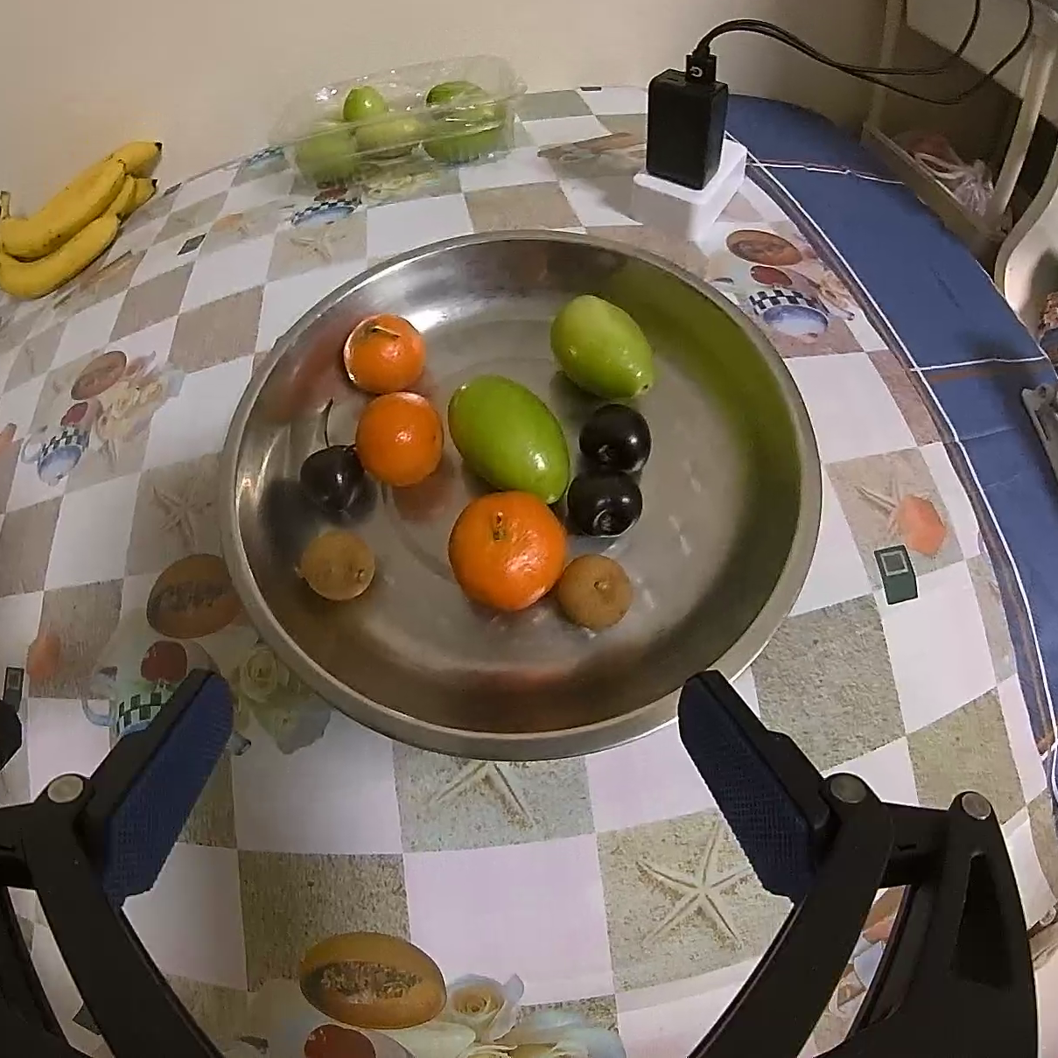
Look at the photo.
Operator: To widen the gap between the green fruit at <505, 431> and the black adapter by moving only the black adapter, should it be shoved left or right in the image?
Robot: right
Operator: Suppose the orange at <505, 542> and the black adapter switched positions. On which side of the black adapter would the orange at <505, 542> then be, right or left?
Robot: right
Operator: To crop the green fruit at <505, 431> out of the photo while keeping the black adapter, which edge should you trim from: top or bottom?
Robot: bottom
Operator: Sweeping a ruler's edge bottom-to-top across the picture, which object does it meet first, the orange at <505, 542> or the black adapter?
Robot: the orange
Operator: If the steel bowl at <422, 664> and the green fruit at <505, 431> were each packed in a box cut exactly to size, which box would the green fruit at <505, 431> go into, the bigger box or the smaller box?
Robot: the smaller box
